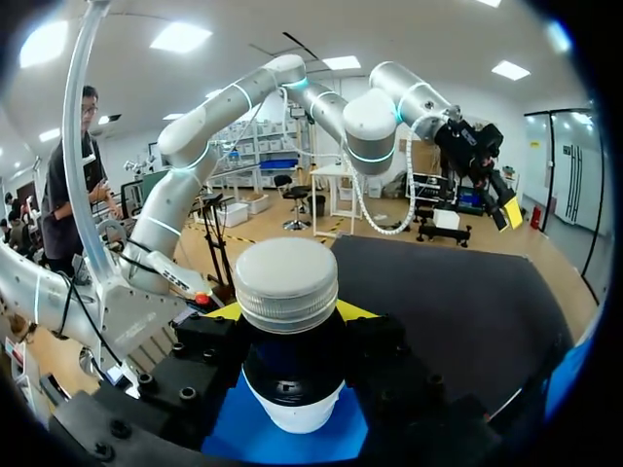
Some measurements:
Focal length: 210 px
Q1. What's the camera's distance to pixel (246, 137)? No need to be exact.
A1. 4.3 metres

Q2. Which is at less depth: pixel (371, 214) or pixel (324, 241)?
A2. Pixel (324, 241)

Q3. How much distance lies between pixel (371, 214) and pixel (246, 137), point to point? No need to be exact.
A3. 3.3 metres

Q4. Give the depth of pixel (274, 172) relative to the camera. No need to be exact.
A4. 4.4 metres

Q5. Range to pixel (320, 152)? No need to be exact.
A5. 4.1 metres

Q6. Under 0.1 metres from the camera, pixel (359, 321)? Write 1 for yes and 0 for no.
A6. 1

